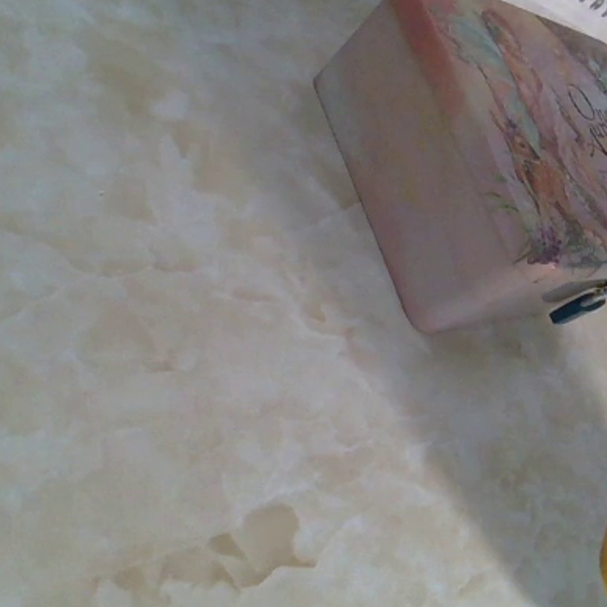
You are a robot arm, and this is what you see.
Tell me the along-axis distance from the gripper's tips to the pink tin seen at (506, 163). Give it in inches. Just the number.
8.5
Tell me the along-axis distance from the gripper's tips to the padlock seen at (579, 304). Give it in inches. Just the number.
10.6
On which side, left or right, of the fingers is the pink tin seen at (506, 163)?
right
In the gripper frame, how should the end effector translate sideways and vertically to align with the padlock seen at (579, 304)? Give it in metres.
right 0.174, down 0.091
